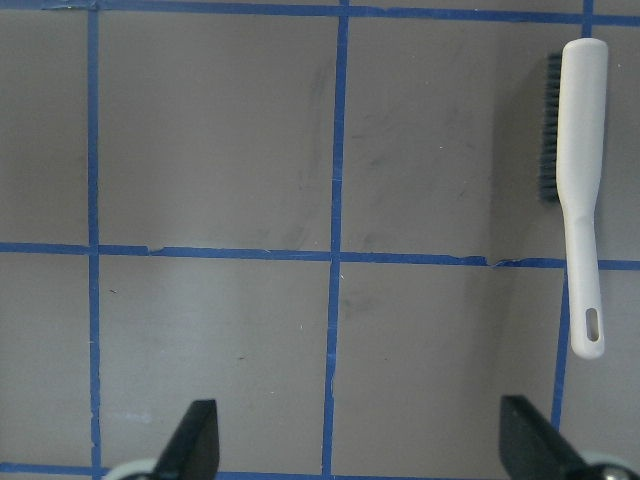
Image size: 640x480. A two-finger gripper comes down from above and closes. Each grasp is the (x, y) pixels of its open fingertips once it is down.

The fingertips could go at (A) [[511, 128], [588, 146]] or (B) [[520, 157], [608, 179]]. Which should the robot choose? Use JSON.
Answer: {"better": "B", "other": "off_balance"}

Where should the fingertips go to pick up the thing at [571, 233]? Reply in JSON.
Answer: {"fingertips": [[527, 190], [604, 189]]}

